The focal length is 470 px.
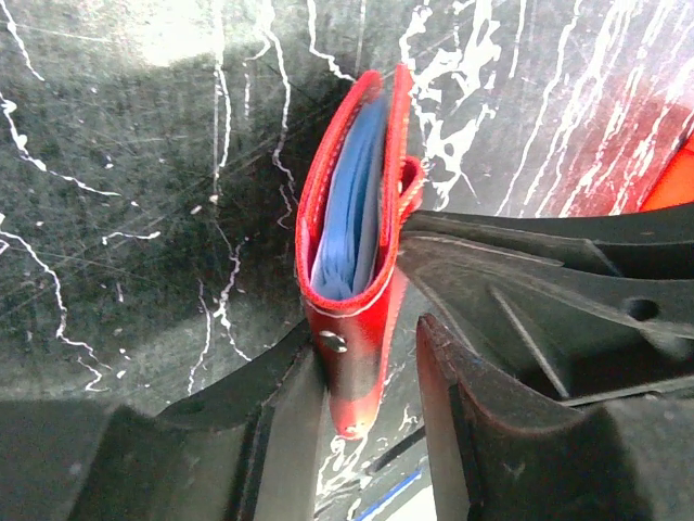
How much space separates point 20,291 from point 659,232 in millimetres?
177

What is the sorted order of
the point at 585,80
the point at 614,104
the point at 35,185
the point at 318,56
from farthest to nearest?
the point at 614,104 > the point at 585,80 > the point at 318,56 > the point at 35,185

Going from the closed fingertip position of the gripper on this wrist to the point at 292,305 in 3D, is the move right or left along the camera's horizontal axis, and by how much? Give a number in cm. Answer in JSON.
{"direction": "left", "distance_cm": 2.8}

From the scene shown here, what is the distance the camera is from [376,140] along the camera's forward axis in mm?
111

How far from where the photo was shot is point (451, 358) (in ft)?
0.327

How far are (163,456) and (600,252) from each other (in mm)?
147

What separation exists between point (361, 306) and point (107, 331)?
73 millimetres

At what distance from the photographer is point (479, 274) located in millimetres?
149

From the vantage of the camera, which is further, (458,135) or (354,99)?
(458,135)

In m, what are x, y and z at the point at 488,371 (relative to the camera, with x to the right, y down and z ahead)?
(0.029, 0.023, 0.094)

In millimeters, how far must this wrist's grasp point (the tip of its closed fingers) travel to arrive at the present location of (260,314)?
40

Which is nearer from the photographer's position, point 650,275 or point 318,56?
point 318,56

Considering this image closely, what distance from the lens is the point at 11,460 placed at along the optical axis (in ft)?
0.106

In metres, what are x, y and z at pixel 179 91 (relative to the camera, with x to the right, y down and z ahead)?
(-0.036, -0.037, 0.105)

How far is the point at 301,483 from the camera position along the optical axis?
0.315 feet

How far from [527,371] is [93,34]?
0.527 ft

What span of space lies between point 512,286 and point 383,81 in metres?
0.075

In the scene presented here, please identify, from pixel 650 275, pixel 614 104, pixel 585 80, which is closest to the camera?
pixel 650 275

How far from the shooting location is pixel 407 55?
0.463ft

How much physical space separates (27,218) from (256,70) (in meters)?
0.059

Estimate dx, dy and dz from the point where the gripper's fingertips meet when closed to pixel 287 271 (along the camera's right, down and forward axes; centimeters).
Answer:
(-2.8, -1.5, 1.2)

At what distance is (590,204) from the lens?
0.334m

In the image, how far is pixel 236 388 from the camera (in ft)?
0.284

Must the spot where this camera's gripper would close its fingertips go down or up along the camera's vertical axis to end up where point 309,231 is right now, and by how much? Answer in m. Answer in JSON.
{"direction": "up", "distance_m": 0.025}

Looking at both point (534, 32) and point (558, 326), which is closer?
point (558, 326)

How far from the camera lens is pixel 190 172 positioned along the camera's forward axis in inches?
4.63

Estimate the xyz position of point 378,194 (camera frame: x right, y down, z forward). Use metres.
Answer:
(0.007, -0.015, 0.106)
